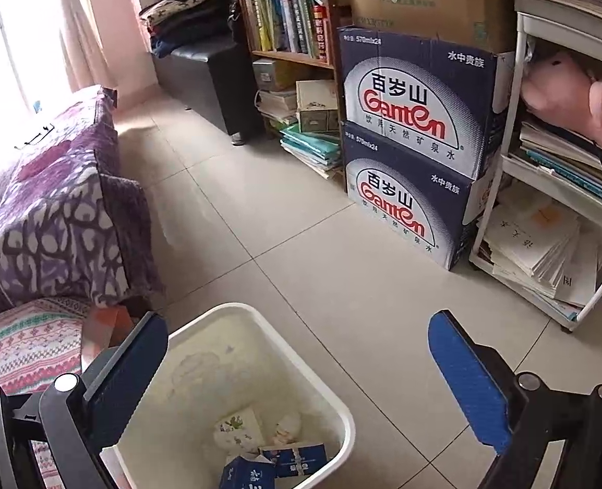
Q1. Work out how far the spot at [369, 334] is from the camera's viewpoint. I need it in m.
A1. 0.594 meters

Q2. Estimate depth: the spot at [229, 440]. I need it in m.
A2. 0.436 meters

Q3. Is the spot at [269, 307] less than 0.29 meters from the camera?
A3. No

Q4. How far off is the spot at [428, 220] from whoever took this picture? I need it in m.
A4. 0.638 meters

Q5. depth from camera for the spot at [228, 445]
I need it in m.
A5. 0.432 meters

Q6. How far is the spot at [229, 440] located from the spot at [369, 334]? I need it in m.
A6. 0.322 meters

